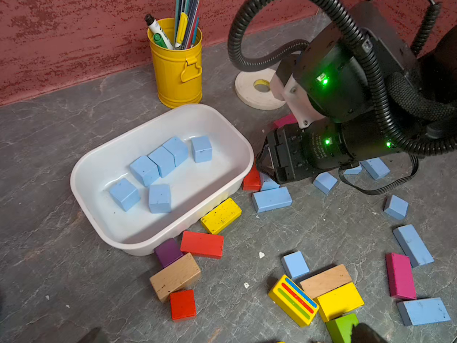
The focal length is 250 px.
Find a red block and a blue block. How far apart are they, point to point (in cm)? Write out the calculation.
Red block: at (201, 244), depth ≈ 35.5 cm
Blue block: at (413, 247), depth ≈ 38.5 cm
Gap across the image ≈ 32.9 cm
Depth gap = 38.5 - 35.5 = 3.0 cm
Total distance = √(gap across the image² + depth gap²) = √(32.9² + 3.0²) = 33.0 cm
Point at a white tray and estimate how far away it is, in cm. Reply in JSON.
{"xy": [204, 183], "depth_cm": 41.9}
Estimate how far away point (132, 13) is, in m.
0.48
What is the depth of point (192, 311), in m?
0.30
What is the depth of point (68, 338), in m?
0.30
